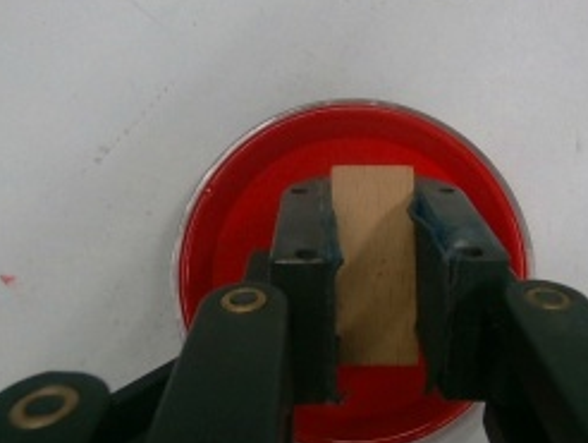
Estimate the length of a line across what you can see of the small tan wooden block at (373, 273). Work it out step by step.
Actual size ~ 3.5 cm
Edge pixels: (371, 165), (376, 361)
Apparent size = sqrt((376 - 371)**2 + (361 - 165)**2) = 196 px
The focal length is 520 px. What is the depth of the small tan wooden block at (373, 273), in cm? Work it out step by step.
Distance from the camera = focal length * actual size / apparent size = 520 * 3.5 / 196 = 9.3 cm
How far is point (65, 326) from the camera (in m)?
0.12
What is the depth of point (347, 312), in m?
0.09
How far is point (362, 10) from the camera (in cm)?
13.5
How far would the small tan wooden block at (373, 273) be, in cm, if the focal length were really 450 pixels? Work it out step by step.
Distance from the camera = focal length * actual size / apparent size = 450 * 3.5 / 196 = 8.0 cm
